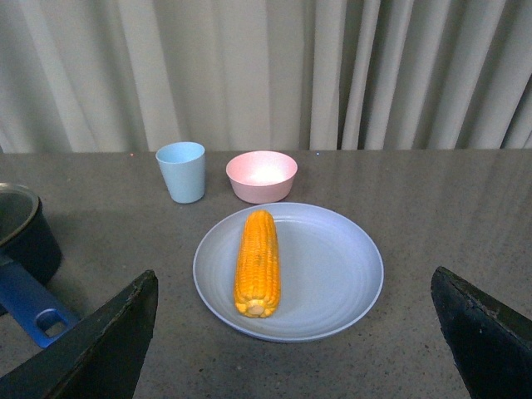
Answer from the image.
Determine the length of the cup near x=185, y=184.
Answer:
about 0.099 metres
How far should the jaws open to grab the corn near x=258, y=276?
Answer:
about 0.046 metres
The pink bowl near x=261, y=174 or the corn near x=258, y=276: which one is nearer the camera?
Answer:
the corn
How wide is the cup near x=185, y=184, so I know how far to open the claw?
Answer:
about 0.064 metres
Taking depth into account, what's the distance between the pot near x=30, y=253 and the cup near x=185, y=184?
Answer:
about 0.221 metres
